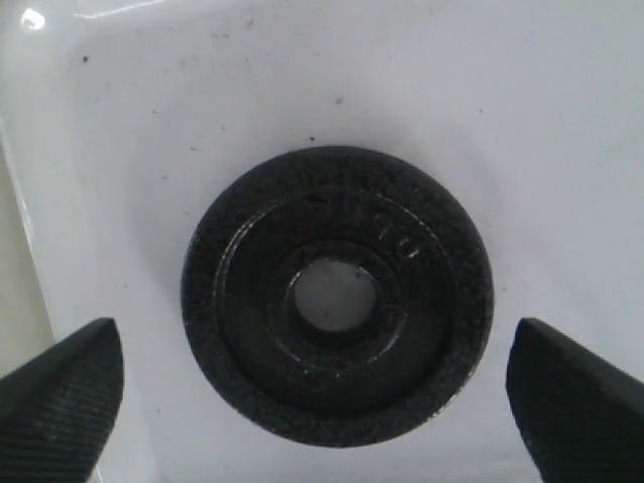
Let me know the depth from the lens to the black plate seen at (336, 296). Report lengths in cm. 15.4 centimetres
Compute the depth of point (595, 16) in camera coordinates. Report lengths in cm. 13.9 centimetres
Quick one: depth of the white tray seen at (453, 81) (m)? 0.143 metres
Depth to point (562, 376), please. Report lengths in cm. 9.0 centimetres
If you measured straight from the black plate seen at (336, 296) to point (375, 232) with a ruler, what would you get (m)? 0.027 metres
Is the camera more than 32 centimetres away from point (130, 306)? no
